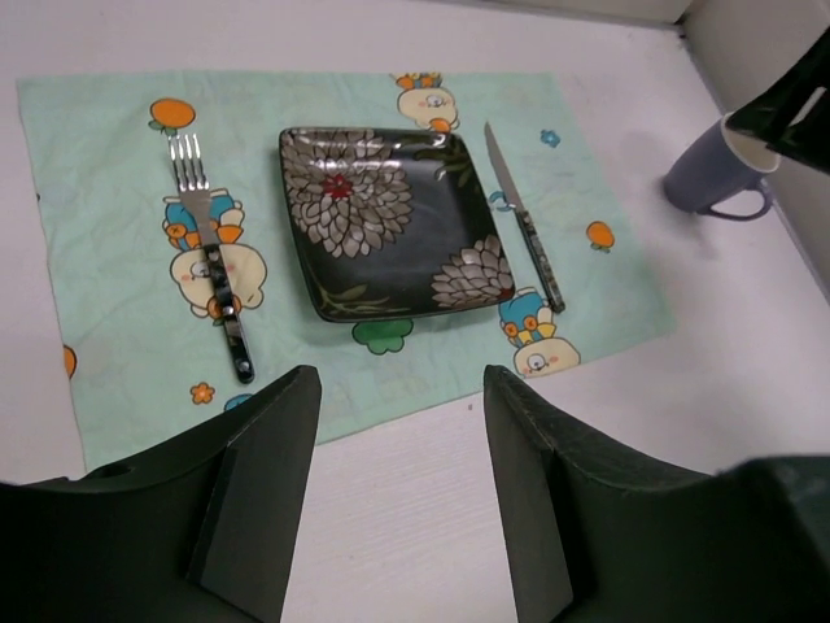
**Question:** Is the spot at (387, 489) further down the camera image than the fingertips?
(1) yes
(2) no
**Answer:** (1) yes

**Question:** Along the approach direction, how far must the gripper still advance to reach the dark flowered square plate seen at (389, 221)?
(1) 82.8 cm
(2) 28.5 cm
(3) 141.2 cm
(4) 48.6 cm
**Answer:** (2) 28.5 cm

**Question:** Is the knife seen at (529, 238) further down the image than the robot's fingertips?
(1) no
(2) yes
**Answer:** (1) no

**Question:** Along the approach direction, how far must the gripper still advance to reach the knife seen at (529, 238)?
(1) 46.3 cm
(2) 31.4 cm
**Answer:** (2) 31.4 cm

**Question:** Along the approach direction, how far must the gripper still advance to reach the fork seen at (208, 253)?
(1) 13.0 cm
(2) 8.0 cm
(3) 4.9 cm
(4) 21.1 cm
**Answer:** (4) 21.1 cm

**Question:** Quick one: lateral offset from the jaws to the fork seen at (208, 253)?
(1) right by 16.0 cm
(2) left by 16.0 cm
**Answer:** (2) left by 16.0 cm

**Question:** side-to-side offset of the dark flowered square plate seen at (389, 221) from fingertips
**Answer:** Left by 2.0 cm

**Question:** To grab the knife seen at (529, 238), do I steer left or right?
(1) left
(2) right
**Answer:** (2) right

